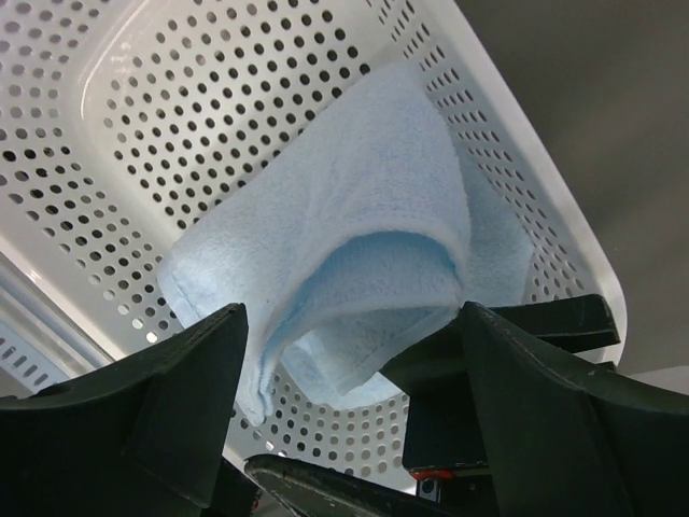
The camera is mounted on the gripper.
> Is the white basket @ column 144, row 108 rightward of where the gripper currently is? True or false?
false
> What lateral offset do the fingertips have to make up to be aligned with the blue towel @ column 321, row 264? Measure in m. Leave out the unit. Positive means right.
-0.012
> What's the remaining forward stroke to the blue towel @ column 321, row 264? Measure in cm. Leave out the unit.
1.8
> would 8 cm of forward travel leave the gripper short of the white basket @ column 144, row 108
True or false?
true
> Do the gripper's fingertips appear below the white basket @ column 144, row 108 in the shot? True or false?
true
